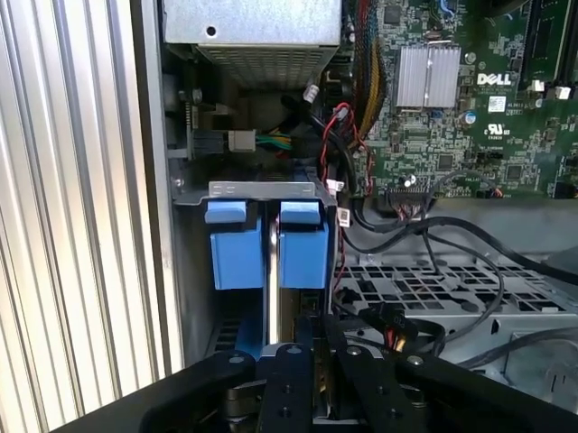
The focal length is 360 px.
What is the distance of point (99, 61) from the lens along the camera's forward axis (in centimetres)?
28.1

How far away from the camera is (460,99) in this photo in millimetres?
274

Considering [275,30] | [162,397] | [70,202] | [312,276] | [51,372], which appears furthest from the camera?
[51,372]

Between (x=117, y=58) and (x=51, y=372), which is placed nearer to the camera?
(x=117, y=58)

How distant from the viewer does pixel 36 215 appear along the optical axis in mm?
310

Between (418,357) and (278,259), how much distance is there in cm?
7.3

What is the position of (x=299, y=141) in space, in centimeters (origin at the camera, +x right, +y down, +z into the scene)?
(0.6, -5.2, 23.1)

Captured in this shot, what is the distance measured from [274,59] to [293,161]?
85 mm

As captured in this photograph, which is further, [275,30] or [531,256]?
[531,256]

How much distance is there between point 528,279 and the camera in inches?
11.22

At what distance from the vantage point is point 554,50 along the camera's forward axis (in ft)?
0.794

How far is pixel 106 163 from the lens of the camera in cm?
30.2

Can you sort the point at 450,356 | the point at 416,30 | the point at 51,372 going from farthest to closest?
1. the point at 51,372
2. the point at 416,30
3. the point at 450,356

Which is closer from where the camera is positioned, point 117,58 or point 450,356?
point 450,356

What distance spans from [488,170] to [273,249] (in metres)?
0.219

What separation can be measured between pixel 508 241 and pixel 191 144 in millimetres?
294

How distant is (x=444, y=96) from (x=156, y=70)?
0.221m

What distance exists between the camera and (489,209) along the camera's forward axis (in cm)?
31.2

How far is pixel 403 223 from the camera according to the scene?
29.0 centimetres

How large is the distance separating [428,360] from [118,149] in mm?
287

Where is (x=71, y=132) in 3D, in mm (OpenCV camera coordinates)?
(-181, -74, 294)

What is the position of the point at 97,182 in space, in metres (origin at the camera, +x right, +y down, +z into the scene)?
(-0.165, -0.033, 0.305)

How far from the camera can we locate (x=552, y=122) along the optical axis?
0.918 feet
